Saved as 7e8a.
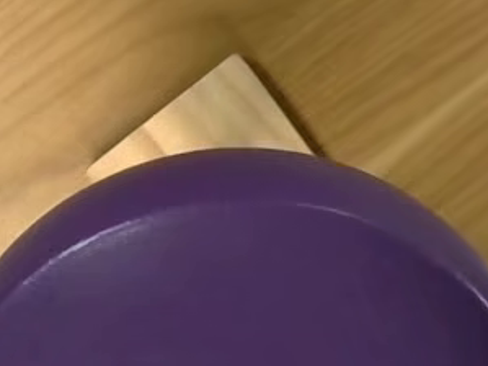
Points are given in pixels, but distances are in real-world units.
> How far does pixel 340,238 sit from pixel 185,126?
approx. 22.0cm
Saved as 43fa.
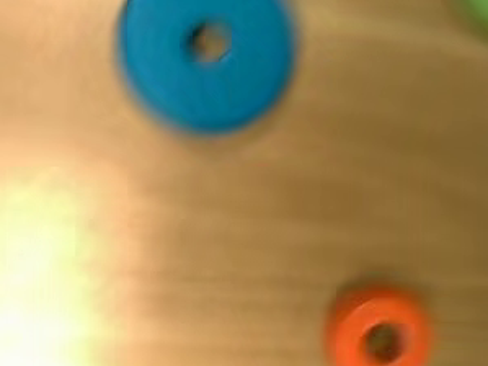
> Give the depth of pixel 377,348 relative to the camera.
approx. 25.7cm
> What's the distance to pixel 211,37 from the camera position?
approx. 25.2cm
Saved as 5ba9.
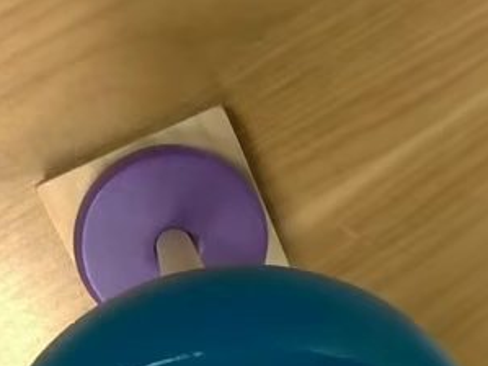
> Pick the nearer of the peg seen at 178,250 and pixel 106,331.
pixel 106,331
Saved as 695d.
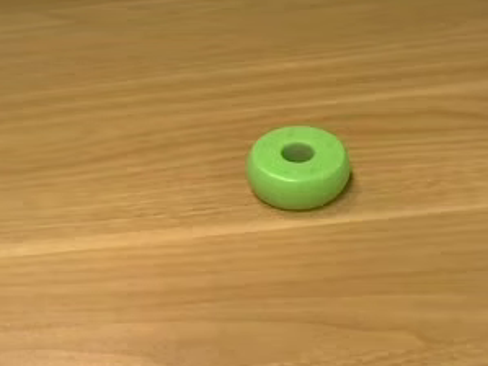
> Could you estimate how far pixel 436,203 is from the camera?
approx. 32.1cm
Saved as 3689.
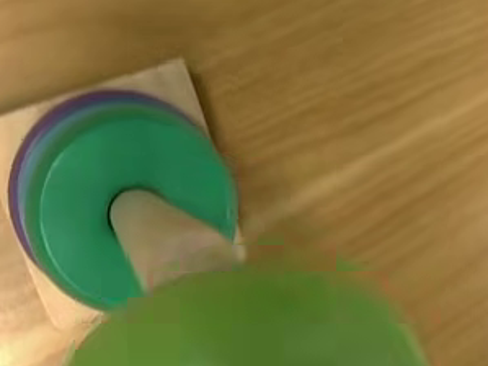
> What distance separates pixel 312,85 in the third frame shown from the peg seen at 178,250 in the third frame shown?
approx. 10.9cm
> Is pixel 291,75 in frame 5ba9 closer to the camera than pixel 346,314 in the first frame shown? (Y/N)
N
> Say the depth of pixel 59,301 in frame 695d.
approx. 27.9cm
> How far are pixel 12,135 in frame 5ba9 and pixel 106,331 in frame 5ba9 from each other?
approx. 21.9cm
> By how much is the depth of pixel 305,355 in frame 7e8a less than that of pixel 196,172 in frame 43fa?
19.1cm
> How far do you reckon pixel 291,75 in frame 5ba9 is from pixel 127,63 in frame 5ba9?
approx. 7.2cm
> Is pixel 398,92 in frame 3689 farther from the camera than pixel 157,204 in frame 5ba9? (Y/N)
Y
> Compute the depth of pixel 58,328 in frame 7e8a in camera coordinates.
approx. 6.6cm
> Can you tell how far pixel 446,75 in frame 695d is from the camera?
approx. 41.9cm
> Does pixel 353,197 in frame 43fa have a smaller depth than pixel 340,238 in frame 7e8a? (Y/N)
N
